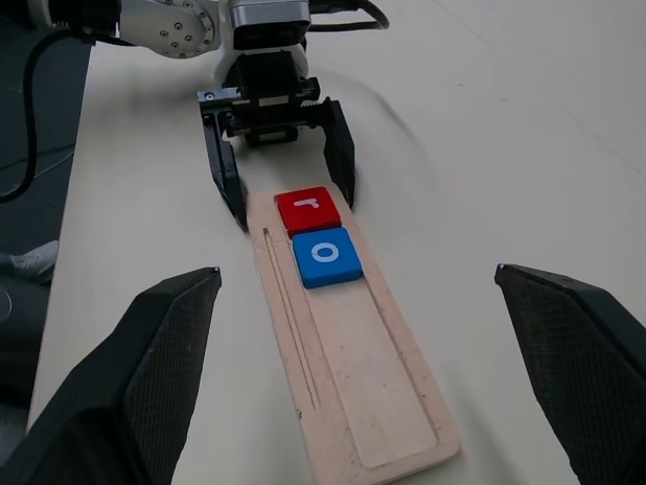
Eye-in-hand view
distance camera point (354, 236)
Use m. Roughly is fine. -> 0.23 m.
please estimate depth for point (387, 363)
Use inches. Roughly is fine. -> 7 in.
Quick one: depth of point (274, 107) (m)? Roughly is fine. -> 0.26 m.
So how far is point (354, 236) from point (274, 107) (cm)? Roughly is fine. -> 10 cm.
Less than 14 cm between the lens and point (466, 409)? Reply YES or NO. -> NO.
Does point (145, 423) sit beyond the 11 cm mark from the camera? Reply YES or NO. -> NO.
